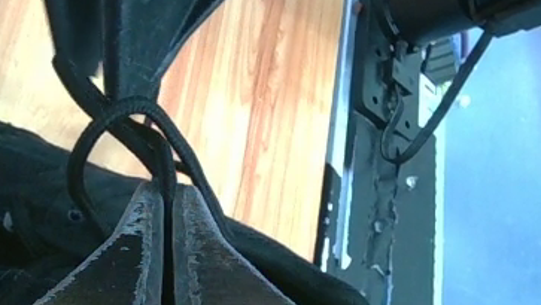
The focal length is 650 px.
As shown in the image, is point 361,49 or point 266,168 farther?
point 361,49

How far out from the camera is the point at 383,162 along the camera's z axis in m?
0.467

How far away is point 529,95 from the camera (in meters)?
0.699

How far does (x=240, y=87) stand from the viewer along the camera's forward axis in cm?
37.4

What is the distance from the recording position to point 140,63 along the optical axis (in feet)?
0.593

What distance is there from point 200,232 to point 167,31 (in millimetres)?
93

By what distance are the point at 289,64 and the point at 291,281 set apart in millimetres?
209

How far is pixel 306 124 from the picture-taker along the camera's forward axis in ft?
1.359

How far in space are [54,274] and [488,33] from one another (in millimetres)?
377

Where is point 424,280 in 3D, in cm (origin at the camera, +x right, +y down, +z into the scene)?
(10.4, 8.8, 47.1)

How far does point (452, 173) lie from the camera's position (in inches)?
21.21

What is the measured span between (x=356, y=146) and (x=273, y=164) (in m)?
0.090

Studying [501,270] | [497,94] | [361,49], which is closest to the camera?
[361,49]

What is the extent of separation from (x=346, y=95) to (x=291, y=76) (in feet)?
0.194

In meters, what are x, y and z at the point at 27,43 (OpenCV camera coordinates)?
(-0.108, -0.048, 0.274)

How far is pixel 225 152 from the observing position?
1.163ft

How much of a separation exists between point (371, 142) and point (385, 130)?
1.3cm

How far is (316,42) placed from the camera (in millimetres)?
440

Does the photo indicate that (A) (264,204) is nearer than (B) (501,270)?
Yes

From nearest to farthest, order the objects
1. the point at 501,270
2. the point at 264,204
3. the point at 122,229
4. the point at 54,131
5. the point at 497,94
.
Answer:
1. the point at 122,229
2. the point at 54,131
3. the point at 264,204
4. the point at 501,270
5. the point at 497,94

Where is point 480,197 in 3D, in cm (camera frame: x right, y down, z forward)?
(17.1, 3.6, 56.6)

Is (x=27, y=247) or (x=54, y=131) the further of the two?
(x=54, y=131)

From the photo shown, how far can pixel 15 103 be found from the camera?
264mm
